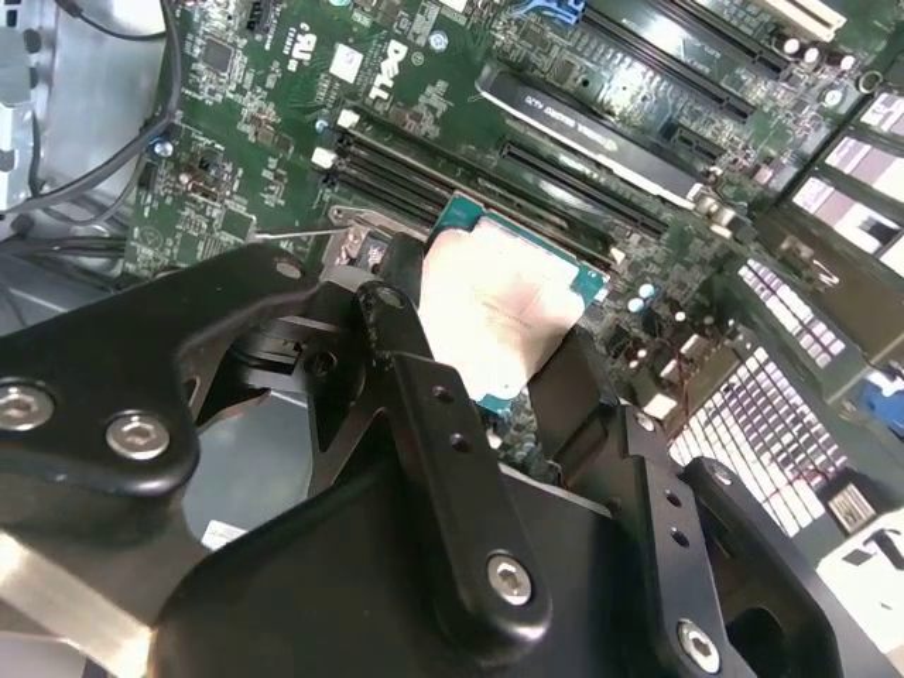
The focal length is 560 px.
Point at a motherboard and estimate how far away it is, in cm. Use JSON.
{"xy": [632, 144], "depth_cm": 19.5}
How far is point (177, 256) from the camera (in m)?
0.30
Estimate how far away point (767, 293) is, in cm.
25.3
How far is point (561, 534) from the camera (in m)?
0.08
